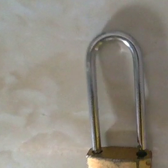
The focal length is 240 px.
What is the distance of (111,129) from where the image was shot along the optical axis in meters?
0.114

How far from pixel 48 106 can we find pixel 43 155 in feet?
0.092

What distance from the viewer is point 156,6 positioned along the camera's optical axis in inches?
3.74

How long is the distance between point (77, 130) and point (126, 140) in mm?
25

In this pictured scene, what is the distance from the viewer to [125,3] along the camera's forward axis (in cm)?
9.8

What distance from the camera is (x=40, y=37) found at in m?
0.112

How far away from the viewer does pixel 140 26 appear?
99mm

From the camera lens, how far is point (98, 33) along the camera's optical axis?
0.104 metres

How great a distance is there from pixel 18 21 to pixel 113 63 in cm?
4.6

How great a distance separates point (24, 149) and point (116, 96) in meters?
0.058

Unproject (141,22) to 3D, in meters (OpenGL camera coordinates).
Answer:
(0.023, 0.025, -0.098)

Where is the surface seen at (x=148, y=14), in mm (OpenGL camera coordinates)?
(26, 28, -97)

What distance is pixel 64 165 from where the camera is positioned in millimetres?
126

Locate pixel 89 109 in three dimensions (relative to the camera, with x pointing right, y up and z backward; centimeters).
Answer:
(0.3, -1.2, -11.3)

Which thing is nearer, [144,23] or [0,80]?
[144,23]

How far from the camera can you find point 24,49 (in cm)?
11.6

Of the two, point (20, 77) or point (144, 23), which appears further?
point (20, 77)

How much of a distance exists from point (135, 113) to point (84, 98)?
0.081 ft

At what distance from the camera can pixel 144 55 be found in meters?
0.101

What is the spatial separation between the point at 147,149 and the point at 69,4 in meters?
0.074
